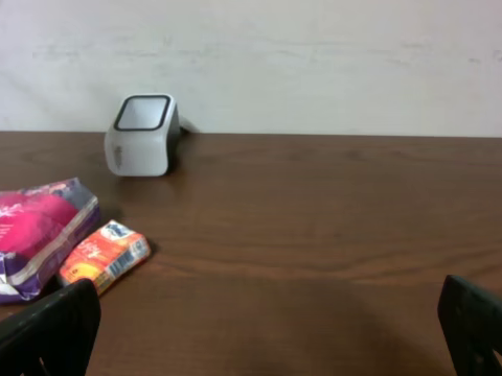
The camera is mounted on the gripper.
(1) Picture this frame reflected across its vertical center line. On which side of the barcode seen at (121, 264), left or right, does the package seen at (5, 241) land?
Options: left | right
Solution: right
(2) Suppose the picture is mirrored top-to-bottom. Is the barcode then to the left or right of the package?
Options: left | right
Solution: right
